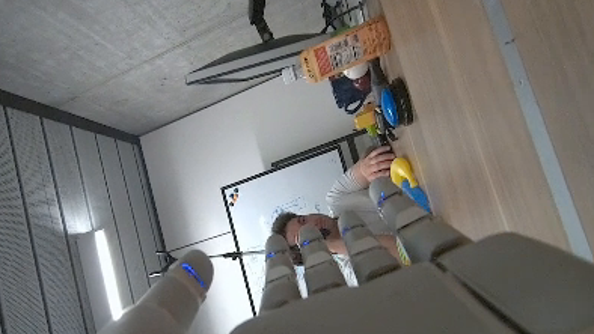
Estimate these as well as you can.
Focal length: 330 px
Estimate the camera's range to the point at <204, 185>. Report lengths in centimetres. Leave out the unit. 242.7
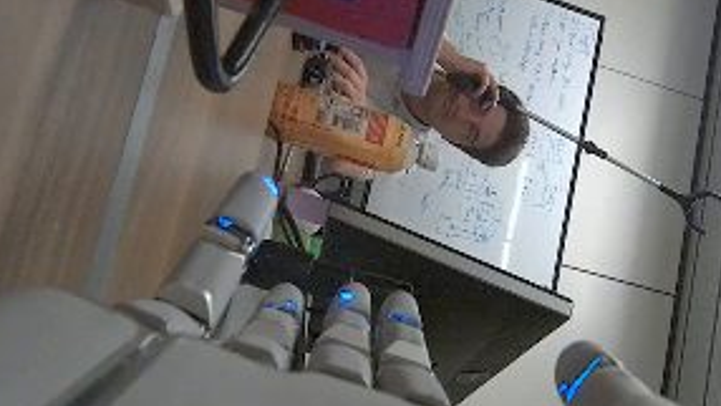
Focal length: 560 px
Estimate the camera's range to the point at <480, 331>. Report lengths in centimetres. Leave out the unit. 86.3
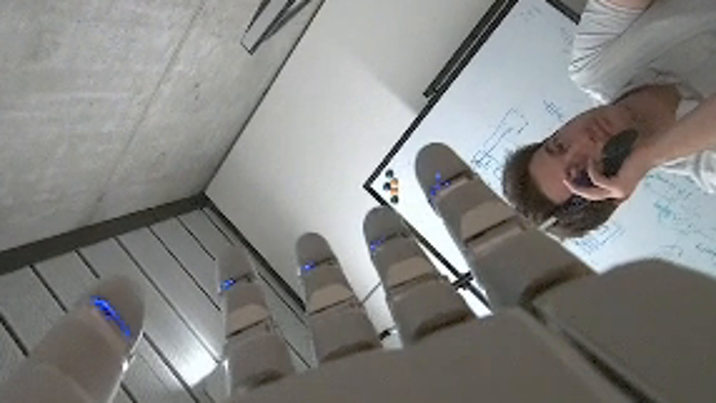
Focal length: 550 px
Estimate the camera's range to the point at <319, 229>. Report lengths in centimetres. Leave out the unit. 245.9
